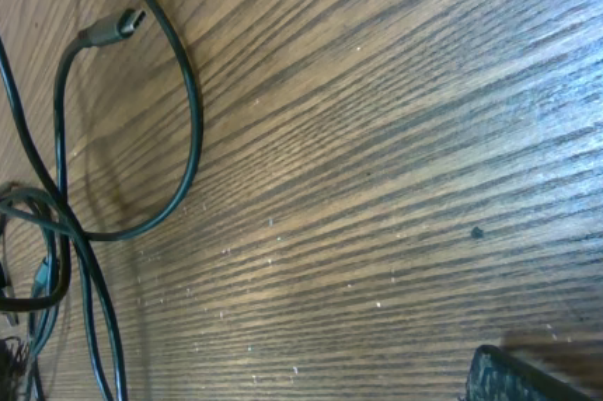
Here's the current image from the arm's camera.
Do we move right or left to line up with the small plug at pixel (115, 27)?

Left

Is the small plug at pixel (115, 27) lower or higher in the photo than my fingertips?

Higher

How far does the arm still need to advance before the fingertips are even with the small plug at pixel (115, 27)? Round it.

16 cm

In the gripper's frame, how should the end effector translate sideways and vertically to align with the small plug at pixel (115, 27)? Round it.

Left by 6 cm, up by 6 cm

